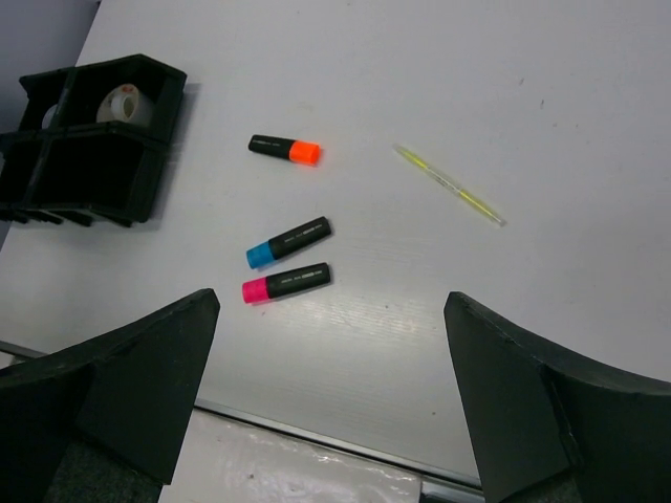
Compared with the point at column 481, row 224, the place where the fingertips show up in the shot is lower.
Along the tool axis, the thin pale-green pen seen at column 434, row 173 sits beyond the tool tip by 0.267 m.
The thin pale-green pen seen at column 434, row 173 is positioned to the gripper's right.
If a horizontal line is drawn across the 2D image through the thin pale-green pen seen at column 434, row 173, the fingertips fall below it.
